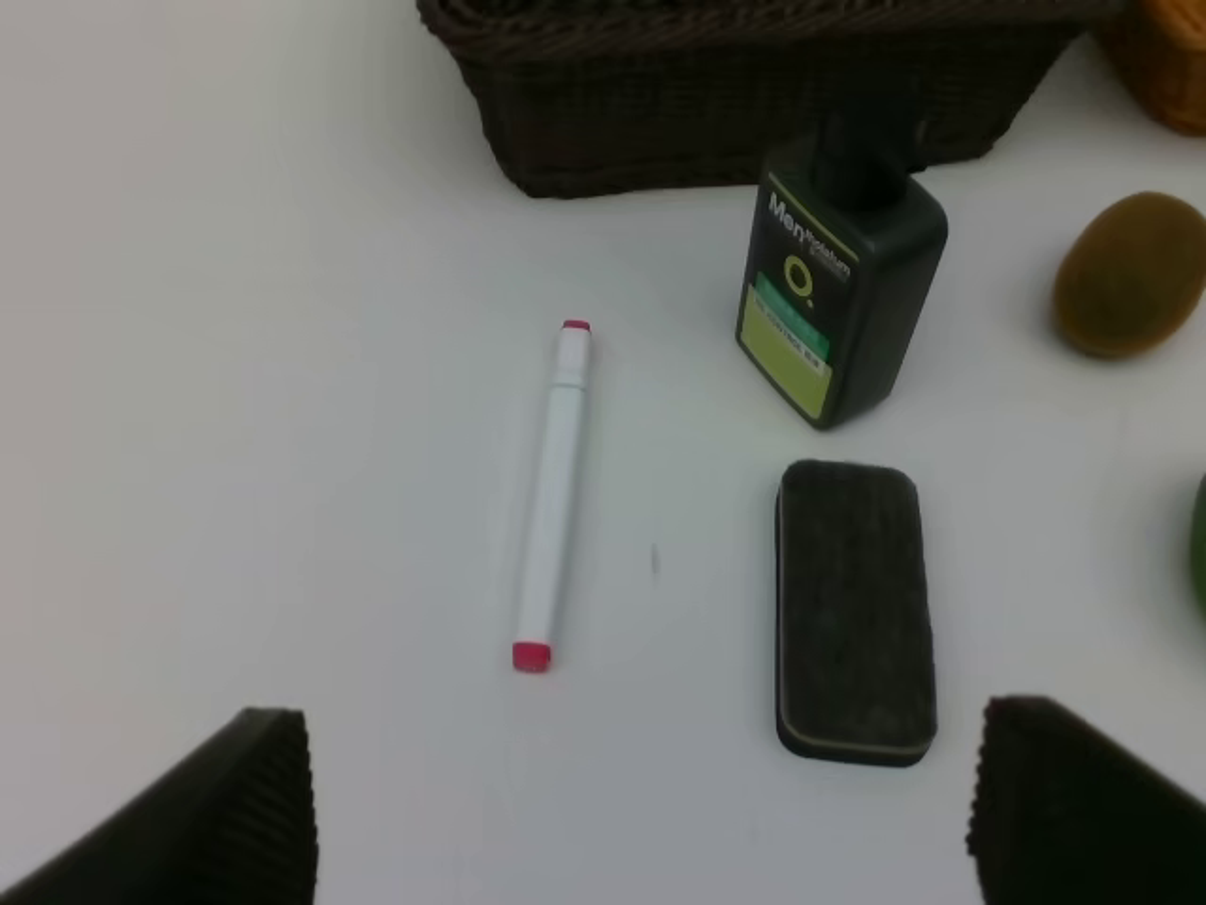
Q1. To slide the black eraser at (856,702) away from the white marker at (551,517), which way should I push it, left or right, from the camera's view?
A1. right

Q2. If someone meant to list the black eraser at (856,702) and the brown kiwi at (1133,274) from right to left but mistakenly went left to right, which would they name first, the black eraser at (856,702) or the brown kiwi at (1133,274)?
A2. the black eraser

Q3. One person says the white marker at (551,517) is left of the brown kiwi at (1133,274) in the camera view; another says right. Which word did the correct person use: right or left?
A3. left

